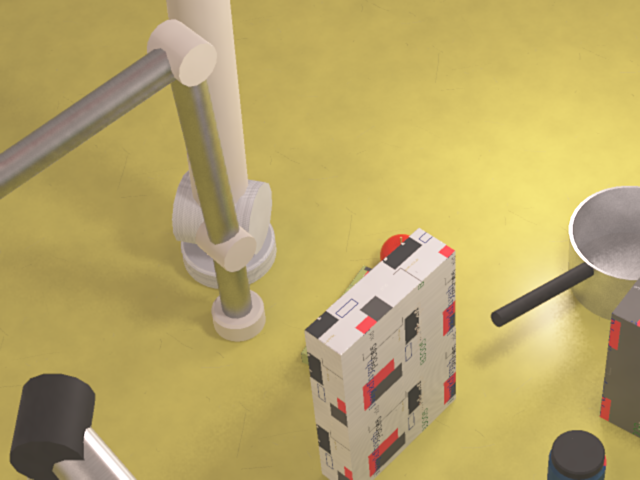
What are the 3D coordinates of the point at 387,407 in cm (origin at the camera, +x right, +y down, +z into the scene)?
(8.2, 20.4, 187.0)

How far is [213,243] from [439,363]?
329 mm

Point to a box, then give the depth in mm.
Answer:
(384, 359), 1797 mm

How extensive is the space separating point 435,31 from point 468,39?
5.7cm

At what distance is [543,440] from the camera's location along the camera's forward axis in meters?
1.969

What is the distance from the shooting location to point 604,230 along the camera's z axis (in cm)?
217.8

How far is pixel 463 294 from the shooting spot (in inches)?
84.11

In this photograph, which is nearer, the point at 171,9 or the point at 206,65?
the point at 206,65

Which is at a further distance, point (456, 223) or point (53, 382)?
point (456, 223)

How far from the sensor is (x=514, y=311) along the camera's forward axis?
1.960 metres

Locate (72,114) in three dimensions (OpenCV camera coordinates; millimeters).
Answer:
(-275, -140, 1707)

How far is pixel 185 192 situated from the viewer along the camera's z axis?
2.109 meters

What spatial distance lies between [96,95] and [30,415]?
1.973 feet

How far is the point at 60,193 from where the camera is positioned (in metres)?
2.319

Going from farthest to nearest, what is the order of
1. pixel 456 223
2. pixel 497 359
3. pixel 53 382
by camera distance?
pixel 456 223 → pixel 497 359 → pixel 53 382

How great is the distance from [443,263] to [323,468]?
33.5 centimetres

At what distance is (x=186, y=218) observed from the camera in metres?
2.107

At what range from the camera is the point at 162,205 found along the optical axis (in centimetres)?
228.8
